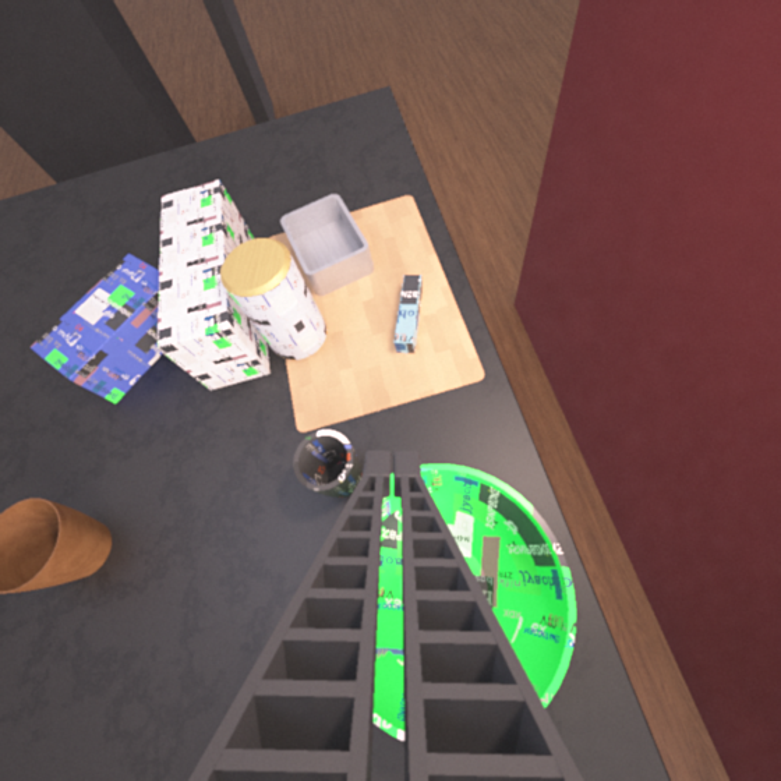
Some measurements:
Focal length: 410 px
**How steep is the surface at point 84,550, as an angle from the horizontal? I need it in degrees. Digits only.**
81

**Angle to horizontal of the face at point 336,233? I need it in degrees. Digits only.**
0

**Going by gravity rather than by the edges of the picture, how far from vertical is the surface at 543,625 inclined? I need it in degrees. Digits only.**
26

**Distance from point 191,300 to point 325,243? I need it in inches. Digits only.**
7.7

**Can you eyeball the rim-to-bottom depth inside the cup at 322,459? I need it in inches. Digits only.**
2.6

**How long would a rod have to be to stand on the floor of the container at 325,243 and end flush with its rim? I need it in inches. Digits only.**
1.4

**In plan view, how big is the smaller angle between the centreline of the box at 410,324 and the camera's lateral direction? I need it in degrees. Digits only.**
82

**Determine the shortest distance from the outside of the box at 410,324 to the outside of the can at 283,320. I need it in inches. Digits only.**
3.2

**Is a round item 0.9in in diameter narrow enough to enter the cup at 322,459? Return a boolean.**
true

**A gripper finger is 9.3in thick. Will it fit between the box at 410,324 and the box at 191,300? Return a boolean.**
false

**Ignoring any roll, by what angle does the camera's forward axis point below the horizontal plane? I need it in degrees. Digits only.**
64

